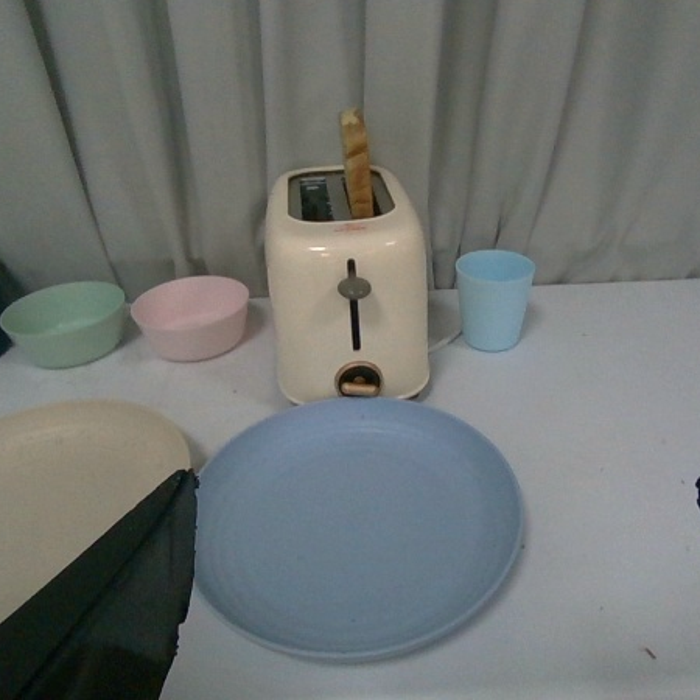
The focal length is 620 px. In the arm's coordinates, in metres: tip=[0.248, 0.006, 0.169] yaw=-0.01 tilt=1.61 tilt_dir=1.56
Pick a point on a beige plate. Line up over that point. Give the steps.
Beige plate: pixel (14, 521)
Spot straight below the gripper: below the image
Error right in the image ≈ -0.272 m
Error up in the image ≈ 0.247 m
Image right, in the arm's axes = (cos(yaw), sin(yaw)) = (cos(-0.01), sin(-0.01)) = (1.000, -0.010)
Image up, in the arm's axes = (-sin(yaw), cos(yaw)) = (0.010, 1.000)
Move = error right · image right + error up · image up = -0.272 · (1.000, -0.010) + 0.247 · (0.010, 1.000) = (-0.270, 0.250) m
Goal = tip + move = (0.248, 0.006) + (-0.270, 0.250) = (-0.022, 0.256) m
Distance to move = √((-0.270)² + 0.250²) = 0.368 m
Lined up already (within 0.02 m)? 0.368 ≥ 0.02, so no
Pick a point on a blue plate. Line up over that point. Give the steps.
Blue plate: pixel (358, 521)
Spot straight below the gripper: below the image
Error right in the image ≈ -0.026 m
Error up in the image ≈ 0.242 m
Image right, in the arm's axes = (cos(yaw), sin(yaw)) = (cos(-0.01), sin(-0.01)) = (1.000, -0.010)
Image up, in the arm's axes = (-sin(yaw), cos(yaw)) = (0.010, 1.000)
Move = error right · image right + error up · image up = -0.026 · (1.000, -0.010) + 0.242 · (0.010, 1.000) = (-0.024, 0.242) m
Goal = tip + move = (0.248, 0.006) + (-0.024, 0.242) = (0.224, 0.248) m
Distance to move = √((-0.024)² + 0.242²) = 0.243 m
Lined up already (within 0.02 m)? 0.243 ≥ 0.02, so no
